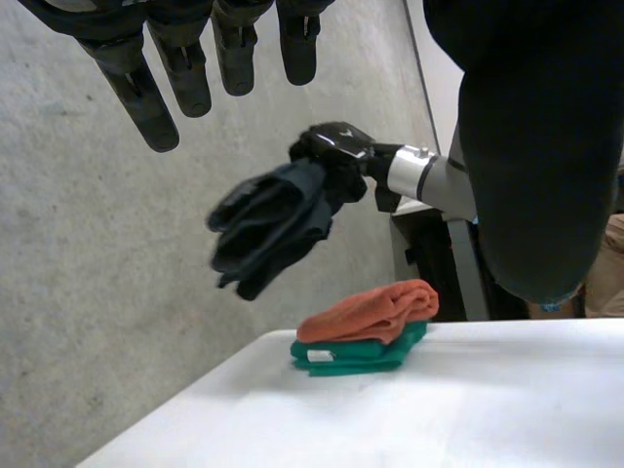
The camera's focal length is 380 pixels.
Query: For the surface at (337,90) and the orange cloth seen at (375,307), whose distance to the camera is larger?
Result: the surface at (337,90)
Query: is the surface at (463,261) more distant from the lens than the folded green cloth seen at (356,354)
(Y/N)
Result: Y
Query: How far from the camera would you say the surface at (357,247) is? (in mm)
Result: Maybe 1495 mm.
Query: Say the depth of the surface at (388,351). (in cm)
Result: It's about 61.6 cm away.
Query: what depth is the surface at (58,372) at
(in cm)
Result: Looks like 60.2 cm.
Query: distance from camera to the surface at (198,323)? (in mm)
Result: Depth: 834 mm.
